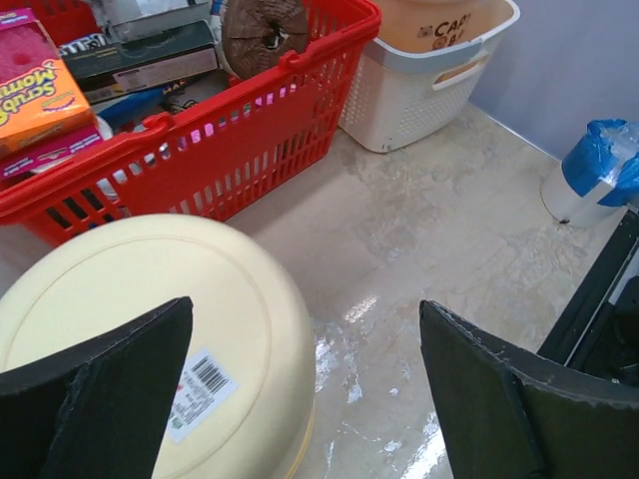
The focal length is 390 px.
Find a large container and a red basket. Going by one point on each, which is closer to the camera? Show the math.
Large container: at (404, 95), depth ≈ 54.4 cm
Red basket: at (207, 160), depth ≈ 41.7 cm
Depths: 41.7 < 54.4
Answer: red basket
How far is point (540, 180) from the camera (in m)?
0.668
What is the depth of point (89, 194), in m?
0.341
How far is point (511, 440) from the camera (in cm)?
7.7
